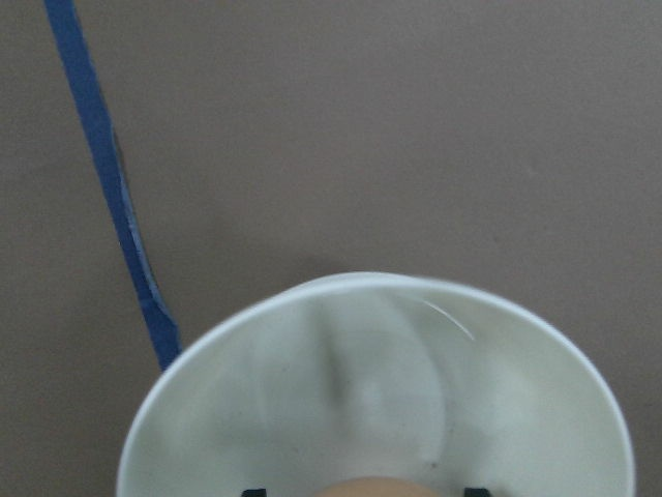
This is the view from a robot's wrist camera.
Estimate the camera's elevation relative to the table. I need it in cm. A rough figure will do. The camera is at 17 centimetres.
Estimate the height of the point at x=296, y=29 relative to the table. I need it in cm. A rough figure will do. It's 0 centimetres up.
